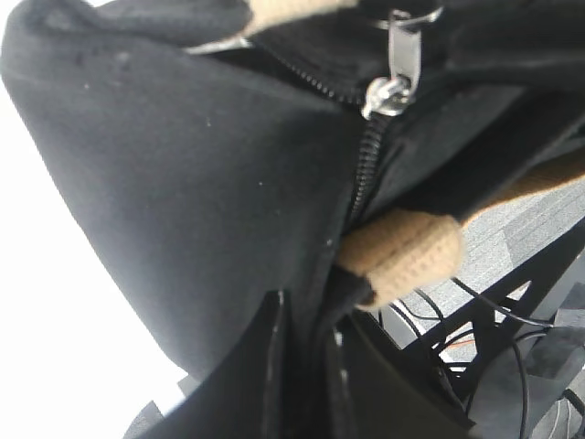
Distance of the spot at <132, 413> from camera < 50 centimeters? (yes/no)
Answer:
Yes.
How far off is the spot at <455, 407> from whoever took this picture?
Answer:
46.9 centimeters.
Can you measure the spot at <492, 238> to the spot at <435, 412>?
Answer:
147.8 centimeters.
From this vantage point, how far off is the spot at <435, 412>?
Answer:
7.2 centimeters.
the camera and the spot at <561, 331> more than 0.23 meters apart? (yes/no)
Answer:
Yes.
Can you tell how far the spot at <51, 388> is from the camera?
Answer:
28.5 centimeters.
